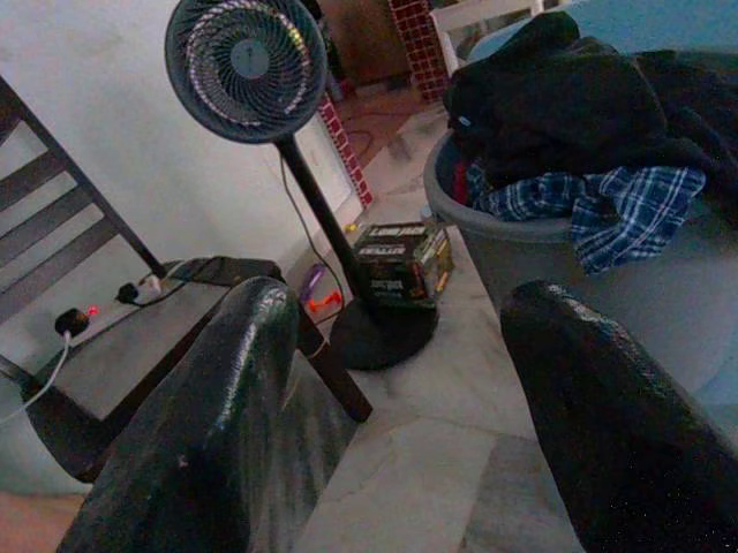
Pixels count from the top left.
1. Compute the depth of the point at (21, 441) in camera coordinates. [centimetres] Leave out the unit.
68.7
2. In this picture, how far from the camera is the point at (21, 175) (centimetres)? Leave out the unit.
82.1
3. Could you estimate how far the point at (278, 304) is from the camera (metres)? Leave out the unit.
0.091
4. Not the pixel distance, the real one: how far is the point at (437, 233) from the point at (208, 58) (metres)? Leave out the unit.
0.656
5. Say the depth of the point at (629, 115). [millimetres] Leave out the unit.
308
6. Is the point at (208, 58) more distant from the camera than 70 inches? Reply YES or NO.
NO.
